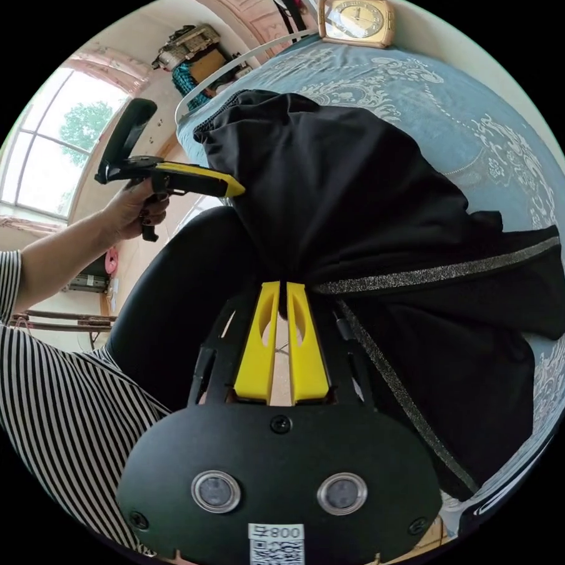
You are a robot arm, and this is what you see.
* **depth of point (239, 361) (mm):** 69
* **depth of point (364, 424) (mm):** 41
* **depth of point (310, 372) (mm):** 65
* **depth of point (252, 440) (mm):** 38
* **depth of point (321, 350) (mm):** 74
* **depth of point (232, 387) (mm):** 59
